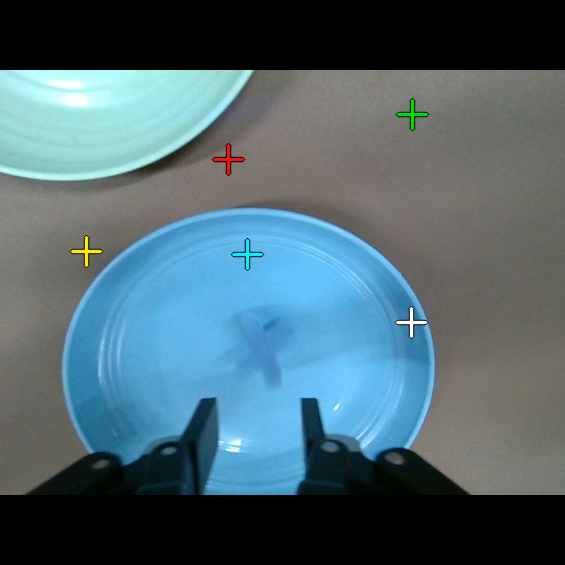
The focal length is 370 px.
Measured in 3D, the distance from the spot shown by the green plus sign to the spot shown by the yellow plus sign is 0.187 metres.
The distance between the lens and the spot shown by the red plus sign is 0.188 metres.
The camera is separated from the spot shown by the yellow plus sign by 0.199 metres.
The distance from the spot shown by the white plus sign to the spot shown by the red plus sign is 0.130 metres.
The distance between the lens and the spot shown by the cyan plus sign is 0.195 metres.
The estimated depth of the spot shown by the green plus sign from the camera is 0.185 metres.
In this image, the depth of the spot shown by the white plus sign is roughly 0.197 metres.
